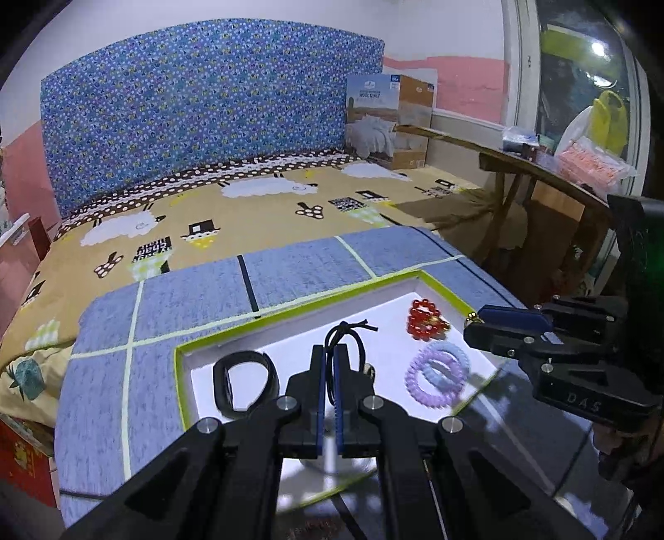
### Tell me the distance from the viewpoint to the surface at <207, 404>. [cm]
18.0 cm

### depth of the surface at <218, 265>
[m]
0.336 m

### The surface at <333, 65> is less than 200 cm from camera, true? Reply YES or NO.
YES

